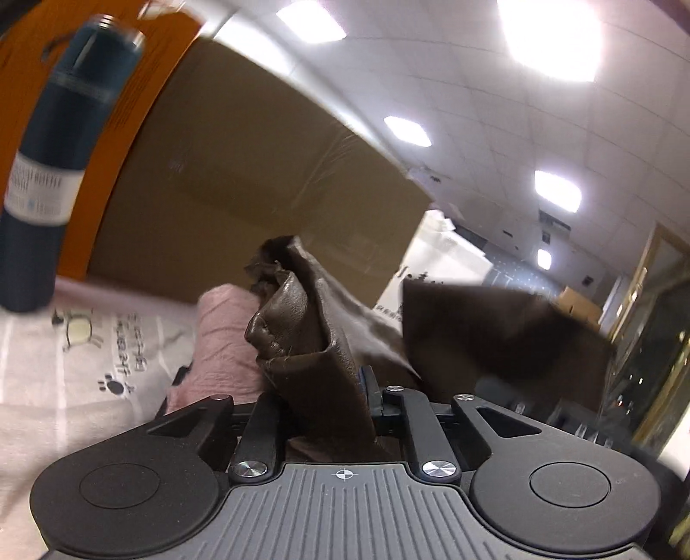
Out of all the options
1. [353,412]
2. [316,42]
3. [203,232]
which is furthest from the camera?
[316,42]

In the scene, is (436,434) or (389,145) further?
(389,145)

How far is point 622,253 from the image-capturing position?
2730mm

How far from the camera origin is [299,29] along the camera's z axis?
8.070ft

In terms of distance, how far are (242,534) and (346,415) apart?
2.07 inches

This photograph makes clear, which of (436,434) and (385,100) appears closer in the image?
(436,434)

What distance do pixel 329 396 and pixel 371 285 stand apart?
1.407ft

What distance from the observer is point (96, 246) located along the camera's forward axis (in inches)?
9.83

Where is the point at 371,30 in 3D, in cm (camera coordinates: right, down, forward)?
(21.8, -228.9, 207.0)

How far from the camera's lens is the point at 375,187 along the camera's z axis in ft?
1.38

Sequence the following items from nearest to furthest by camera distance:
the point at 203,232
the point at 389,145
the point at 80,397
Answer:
the point at 80,397, the point at 203,232, the point at 389,145

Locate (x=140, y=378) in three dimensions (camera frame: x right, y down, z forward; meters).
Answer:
(-0.160, 0.065, 0.206)

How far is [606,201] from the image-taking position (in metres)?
2.25

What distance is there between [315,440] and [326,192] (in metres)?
0.34

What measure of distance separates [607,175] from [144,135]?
3116mm

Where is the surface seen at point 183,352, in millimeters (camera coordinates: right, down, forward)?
(-154, 54, 272)

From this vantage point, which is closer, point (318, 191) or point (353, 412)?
point (353, 412)

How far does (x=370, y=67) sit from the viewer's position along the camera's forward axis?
105.67 inches

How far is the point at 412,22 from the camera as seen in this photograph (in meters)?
1.75

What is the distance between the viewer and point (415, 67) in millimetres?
2332

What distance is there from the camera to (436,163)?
4.11 m

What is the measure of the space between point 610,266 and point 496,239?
78.92 inches

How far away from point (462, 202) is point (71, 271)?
5069 mm
